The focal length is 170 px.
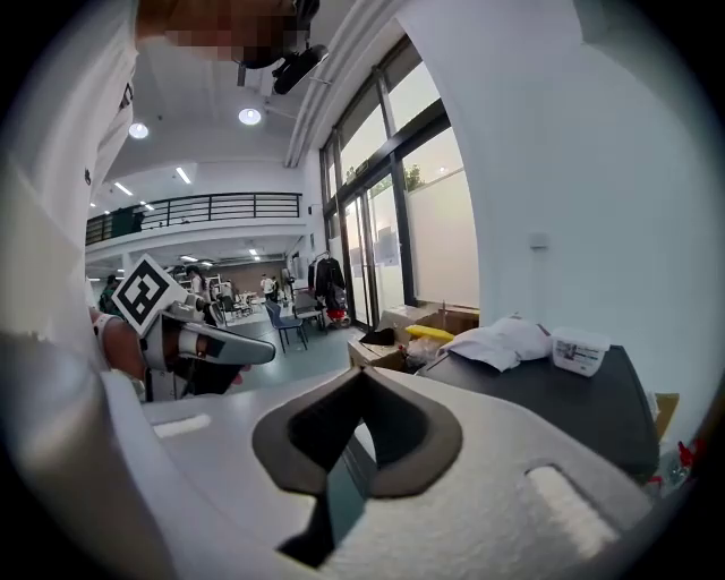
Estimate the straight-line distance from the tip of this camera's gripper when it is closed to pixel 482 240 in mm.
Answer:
1156

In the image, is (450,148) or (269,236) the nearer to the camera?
(450,148)

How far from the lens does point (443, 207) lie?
144.7 centimetres

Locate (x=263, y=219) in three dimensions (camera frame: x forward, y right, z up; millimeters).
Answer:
(3942, -2588, 1740)

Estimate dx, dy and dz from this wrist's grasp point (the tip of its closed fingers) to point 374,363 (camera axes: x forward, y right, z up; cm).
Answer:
(108.1, 9.4, -51.4)

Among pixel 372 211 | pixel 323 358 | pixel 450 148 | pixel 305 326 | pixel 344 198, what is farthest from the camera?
pixel 305 326

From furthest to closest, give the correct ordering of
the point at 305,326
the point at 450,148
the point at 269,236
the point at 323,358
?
the point at 269,236 > the point at 305,326 > the point at 323,358 > the point at 450,148

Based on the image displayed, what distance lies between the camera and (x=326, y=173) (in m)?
3.674

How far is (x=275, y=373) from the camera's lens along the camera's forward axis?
70.89 inches

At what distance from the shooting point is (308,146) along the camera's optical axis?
3587 mm

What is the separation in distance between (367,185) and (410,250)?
4.242 feet

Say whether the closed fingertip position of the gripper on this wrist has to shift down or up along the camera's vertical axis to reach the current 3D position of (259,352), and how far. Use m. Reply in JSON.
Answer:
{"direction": "down", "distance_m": 0.025}

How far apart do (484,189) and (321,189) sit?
3913mm

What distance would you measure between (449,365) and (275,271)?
598.8cm

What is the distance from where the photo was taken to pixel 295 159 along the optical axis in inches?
159.05

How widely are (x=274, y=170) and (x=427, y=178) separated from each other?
4.590m

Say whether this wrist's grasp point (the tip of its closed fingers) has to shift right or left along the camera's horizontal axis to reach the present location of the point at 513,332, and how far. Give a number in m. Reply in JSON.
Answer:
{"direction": "right", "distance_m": 0.440}

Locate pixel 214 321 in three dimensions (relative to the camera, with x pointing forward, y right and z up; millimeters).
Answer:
(2444, -2618, -628)

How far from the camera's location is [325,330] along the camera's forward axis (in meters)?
3.025

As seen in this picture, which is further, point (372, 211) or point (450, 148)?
point (372, 211)

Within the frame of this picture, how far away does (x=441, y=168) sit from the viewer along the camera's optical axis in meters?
1.380

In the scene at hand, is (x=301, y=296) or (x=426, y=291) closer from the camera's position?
(x=426, y=291)

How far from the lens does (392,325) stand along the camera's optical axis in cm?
155.0

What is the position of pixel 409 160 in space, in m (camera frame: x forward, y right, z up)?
(1.686, 0.544, 1.455)

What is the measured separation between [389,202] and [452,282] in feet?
4.164

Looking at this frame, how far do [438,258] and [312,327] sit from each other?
2710 millimetres

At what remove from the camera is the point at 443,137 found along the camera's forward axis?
1.271 m
